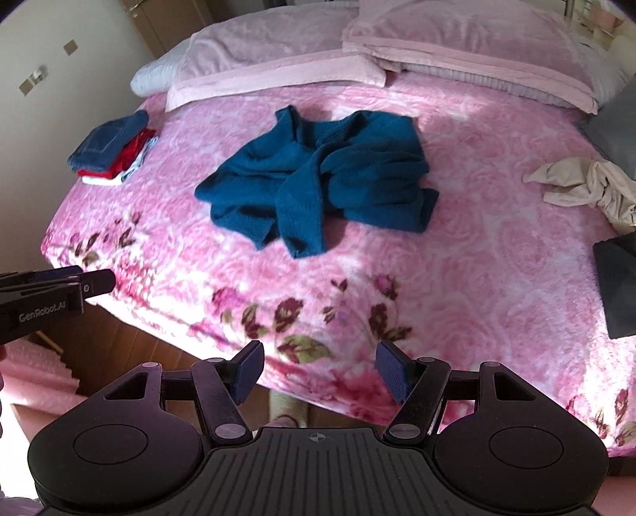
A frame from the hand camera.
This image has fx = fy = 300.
Question: Which sits closer to the camera, the spot at (97, 352) or the spot at (338, 93), in this frame? Tell me briefly.
Answer: I'd say the spot at (338, 93).

Question: Is the spot at (530, 197) at less than 0.9 metres from the camera? Yes or no?
Answer: yes

Question: In this picture, how far from the camera is the spot at (541, 104)? Use m. Round it. Tell me briefly.
Answer: Around 0.58 metres.

